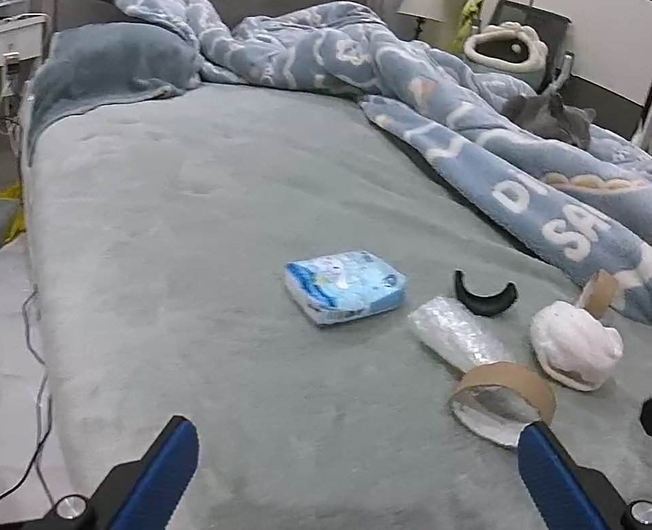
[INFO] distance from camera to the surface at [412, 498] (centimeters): 17
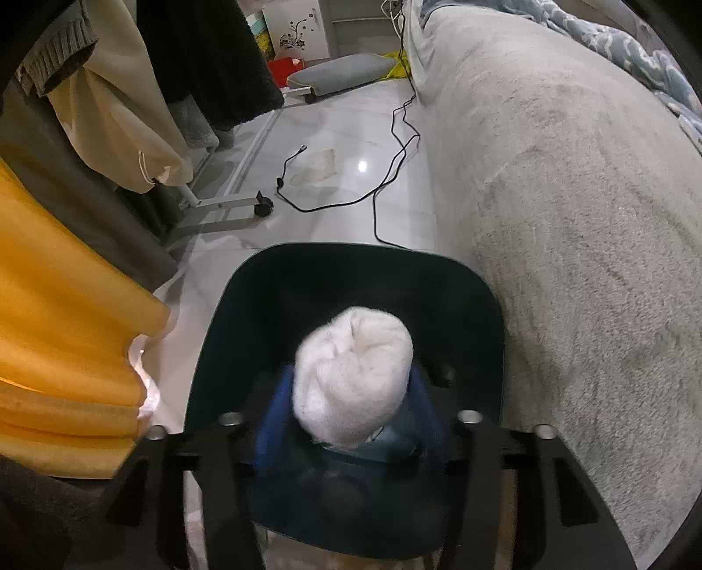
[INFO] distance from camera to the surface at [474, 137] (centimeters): 20
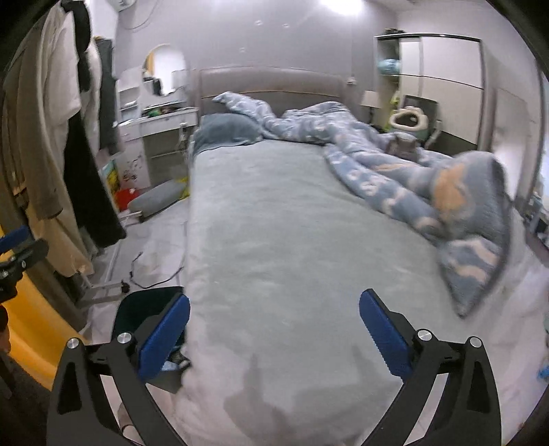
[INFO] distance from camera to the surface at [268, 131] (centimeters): 121
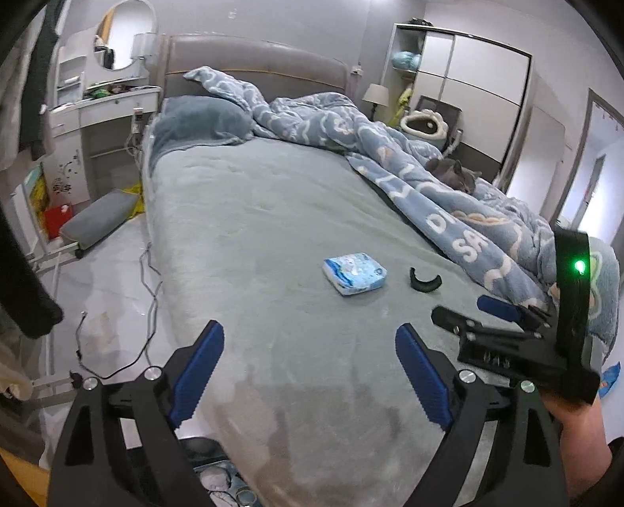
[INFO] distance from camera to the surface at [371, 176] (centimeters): 62
